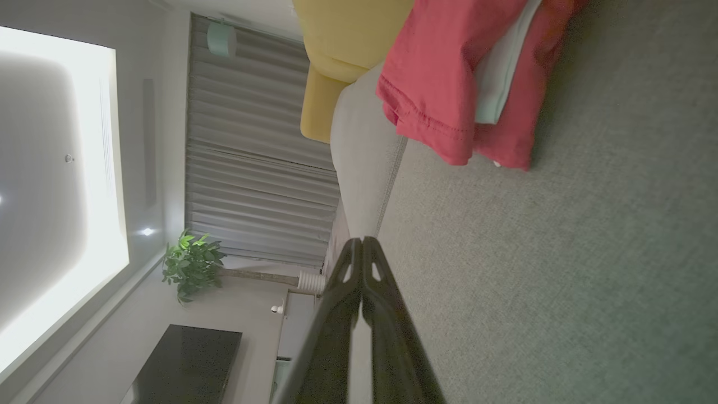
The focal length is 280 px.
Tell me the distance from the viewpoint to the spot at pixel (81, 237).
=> approx. 2.54 m
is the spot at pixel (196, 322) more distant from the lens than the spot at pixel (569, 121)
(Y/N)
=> Y
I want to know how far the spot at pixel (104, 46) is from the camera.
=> approx. 2.25 m
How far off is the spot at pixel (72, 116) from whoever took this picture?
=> approx. 2.20 m
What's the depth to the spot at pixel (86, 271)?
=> approx. 2.67 m
